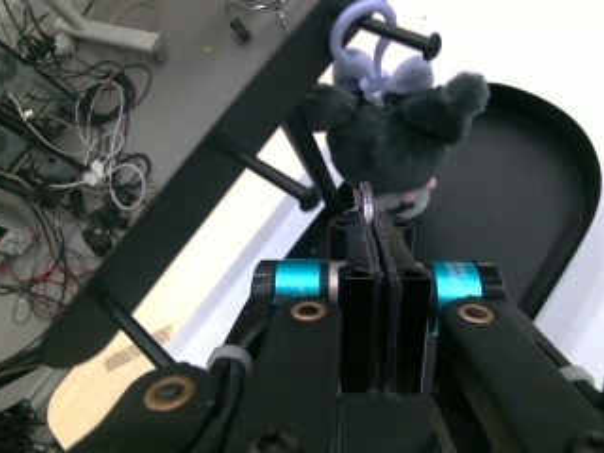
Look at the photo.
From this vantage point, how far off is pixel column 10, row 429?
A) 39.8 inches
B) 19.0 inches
A
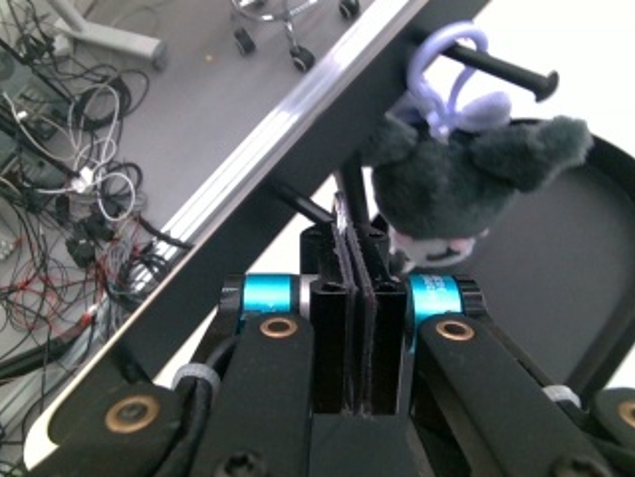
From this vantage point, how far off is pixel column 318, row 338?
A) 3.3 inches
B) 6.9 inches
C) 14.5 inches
A
